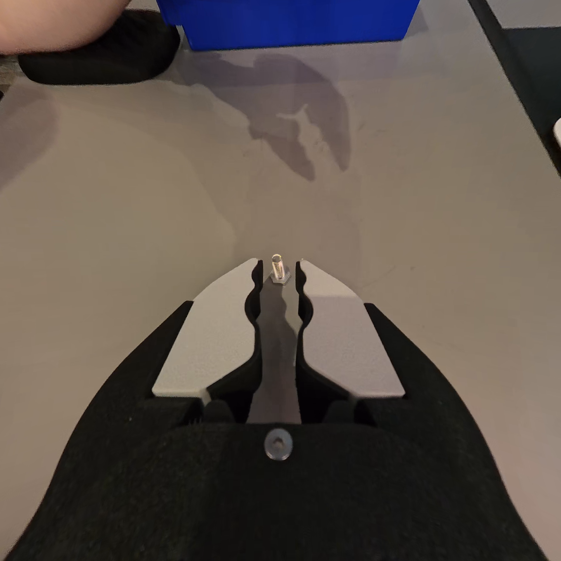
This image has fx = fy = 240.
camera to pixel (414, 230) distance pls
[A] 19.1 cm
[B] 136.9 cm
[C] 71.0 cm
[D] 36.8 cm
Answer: [A]
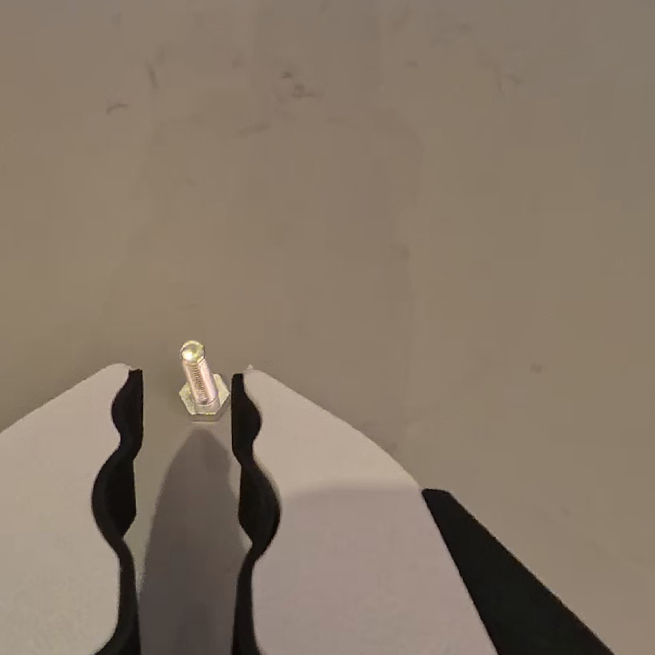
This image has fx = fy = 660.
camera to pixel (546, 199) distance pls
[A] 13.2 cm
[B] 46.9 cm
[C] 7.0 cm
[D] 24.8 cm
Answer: [D]
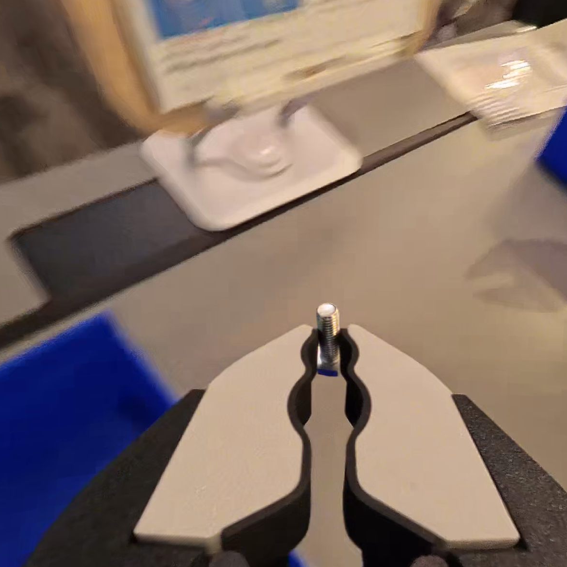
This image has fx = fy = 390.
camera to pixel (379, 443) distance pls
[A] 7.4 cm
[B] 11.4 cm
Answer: [A]
